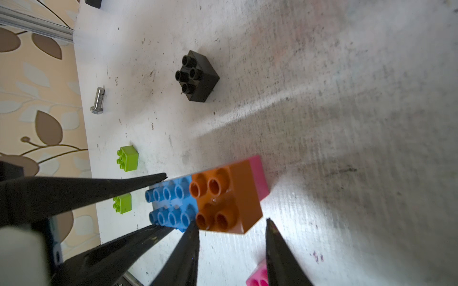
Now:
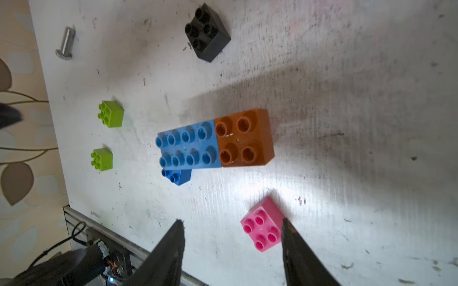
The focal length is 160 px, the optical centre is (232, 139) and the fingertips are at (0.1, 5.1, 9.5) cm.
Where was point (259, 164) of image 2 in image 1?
[238, 232]
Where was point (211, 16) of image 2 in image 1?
[197, 60]
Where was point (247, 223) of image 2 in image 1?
[253, 284]
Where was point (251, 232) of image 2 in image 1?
out of view
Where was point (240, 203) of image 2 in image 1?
[247, 255]
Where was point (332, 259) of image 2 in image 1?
out of view
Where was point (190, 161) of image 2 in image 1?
[172, 221]
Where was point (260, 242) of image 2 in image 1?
out of view
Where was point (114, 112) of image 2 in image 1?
[130, 157]
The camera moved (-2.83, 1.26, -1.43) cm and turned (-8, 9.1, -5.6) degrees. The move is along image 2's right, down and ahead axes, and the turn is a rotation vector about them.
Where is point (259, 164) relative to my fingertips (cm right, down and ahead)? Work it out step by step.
In image 1: (238, 232)
Lens distortion: small
Without the rotation = (238, 232) rotated by (8, -9.1, 5.6) degrees = (205, 204)
Parallax in x = 205 - 259 = -54 px
Pixels from centre = 205 - 232 = -27 px
Depth = (focal length * move right - pixels from centre * move ahead) / parallax = (160 * (-2.83) - (-27) * (-1.43)) / (-54) = (-452.8 - 38.61) / (-54) = -491.41 / (-54) = 9.1 cm
Right of the camera = (x - centre x) * depth / focal length = (259 - 232) * 9.1 / 160 = 1.5 cm
Down from the camera = (y - centre y) * depth / focal length = (164 - 139) * 9.1 / 160 = 1.4 cm
Offset = (right, down, depth) - fingertips = (1.5, 1.4, 9.1) - (0.1, 5.1, 9.5) = (1.4, -3.7, -0.4) cm
If I closed now, would that point be between the fingertips? no
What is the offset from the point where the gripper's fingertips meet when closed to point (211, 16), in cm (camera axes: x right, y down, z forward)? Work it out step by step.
In image 1: (197, 60)
Lens distortion: small
Without the rotation = (197, 60) rotated by (8, -9.1, 5.6) degrees = (175, 20)
Parallax in x = 175 - 211 = -36 px
Pixels from centre = 175 - 232 = -57 px
Depth = (focal length * move right - pixels from centre * move ahead) / parallax = (160 * (-2.83) - (-57) * (-1.43)) / (-36) = (-452.8 - 81.51) / (-36) = -534.31 / (-36) = 14.8 cm
Right of the camera ≈ -2.0 cm
Down from the camera ≈ -10.6 cm
Offset = (right, down, depth) - fingertips = (-2.0, -10.6, 14.8) - (0.1, 5.1, 9.5) = (-2.1, -15.7, 5.3) cm
If I closed now, would that point be between the fingertips? no
